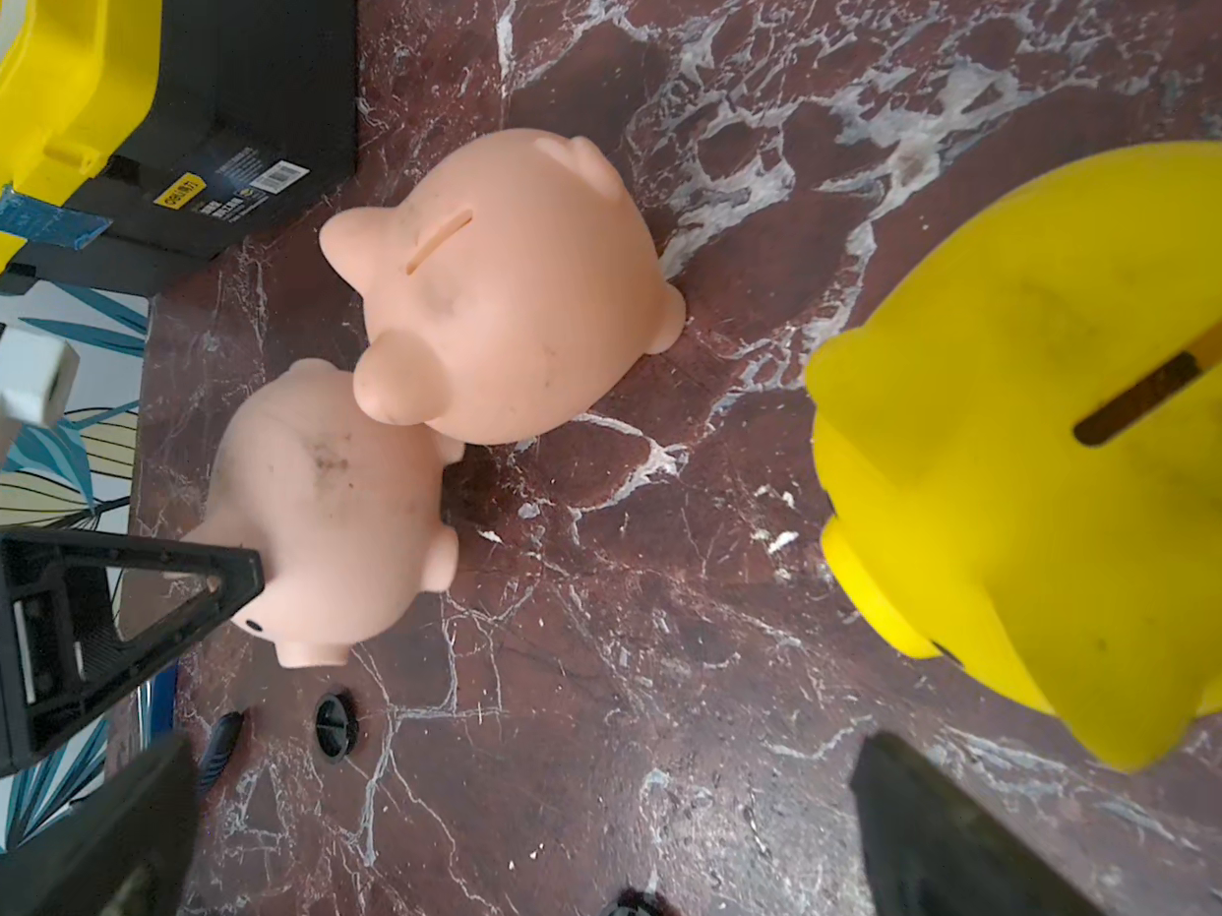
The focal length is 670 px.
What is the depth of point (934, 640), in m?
0.145
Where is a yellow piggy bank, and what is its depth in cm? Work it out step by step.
Pixel: (1150, 424)
Edges: (1134, 148), (1180, 736)
Size in pixels = sqrt((1180 - 1134)**2 + (736 - 148)**2) = 590 px
Real size ~ 9.8 cm
Depth = focal length * real size / size in pixels = 670 * 9.8 / 590 = 11.1 cm
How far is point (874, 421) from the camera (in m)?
0.128
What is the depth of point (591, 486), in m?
0.295
